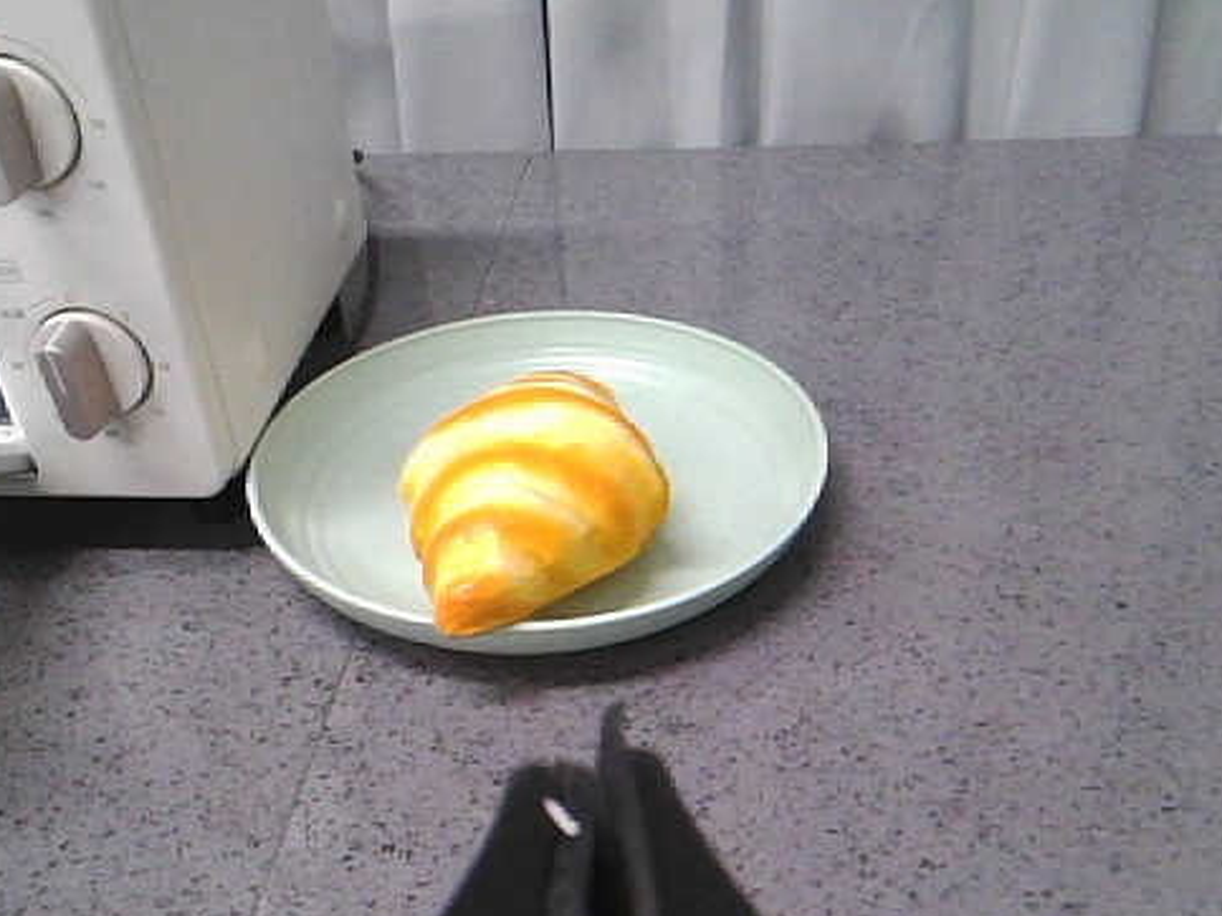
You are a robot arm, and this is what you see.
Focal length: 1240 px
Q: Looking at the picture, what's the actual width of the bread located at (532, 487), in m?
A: about 0.076 metres
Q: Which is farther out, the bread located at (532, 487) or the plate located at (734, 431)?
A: the plate
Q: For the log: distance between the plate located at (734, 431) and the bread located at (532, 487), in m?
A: about 0.125 metres
